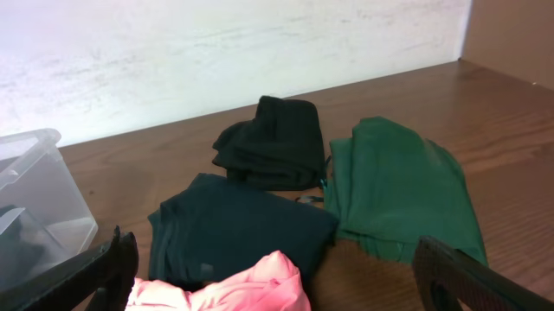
Taking the black garment seen at (270, 155) as the fixed target, in which direction, right or left, must the dark green garment seen at (396, 198) travel within the frame? left
After the gripper moves 5 in in its pointing direction, are the fingertips short of the point level with the pink garment seen at (264, 288)? Return a boolean. False
Would you say the pink garment seen at (264, 288) is closer to the viewer than the black garment seen at (270, 155), or farther from the viewer? closer
In the photo, is the pink garment seen at (264, 288) right or left of the dark green garment seen at (396, 198)? left
